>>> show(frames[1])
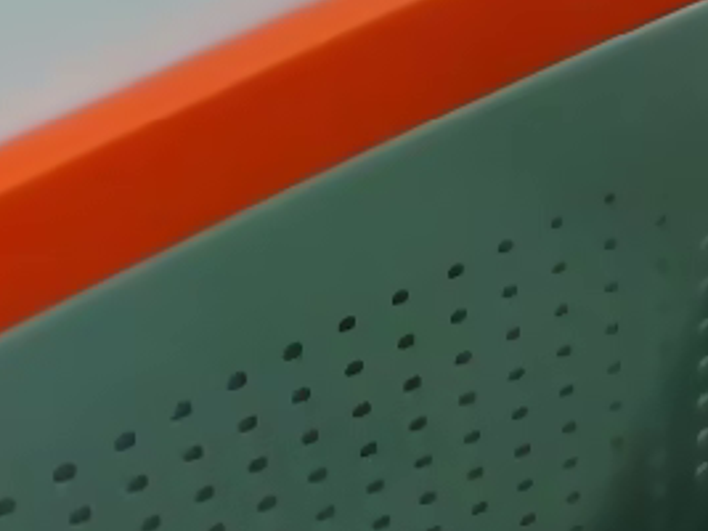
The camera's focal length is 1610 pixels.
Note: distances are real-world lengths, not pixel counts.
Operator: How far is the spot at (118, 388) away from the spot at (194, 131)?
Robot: 0.042 m
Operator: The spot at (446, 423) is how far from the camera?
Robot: 0.281 m
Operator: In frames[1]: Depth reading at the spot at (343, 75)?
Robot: 0.226 m
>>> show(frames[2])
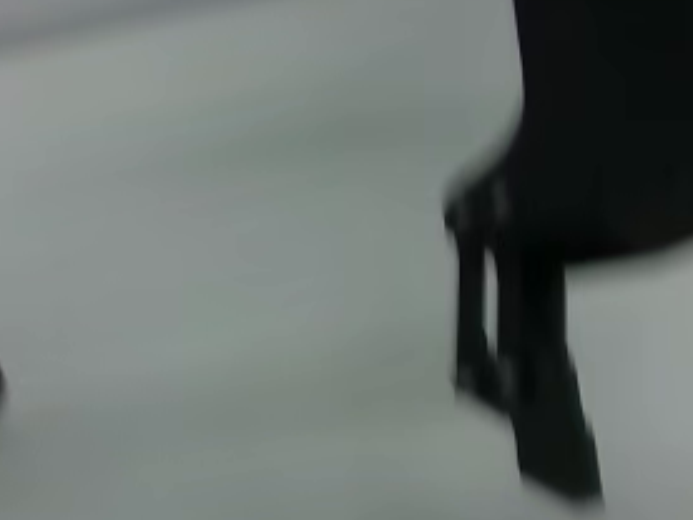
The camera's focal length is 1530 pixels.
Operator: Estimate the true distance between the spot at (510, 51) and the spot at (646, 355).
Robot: 0.249 m
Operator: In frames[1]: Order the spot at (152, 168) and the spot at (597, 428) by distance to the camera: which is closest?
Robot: the spot at (152, 168)
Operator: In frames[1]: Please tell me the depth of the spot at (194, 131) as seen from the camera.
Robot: 0.217 m
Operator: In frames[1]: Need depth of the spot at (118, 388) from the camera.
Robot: 0.234 m
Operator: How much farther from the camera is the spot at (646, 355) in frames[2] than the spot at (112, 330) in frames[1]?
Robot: 0.306 m
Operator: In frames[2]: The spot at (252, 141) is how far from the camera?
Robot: 0.727 m
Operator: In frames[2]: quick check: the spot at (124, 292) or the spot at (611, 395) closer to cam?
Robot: the spot at (611, 395)
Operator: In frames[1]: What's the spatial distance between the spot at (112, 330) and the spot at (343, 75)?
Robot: 0.048 m
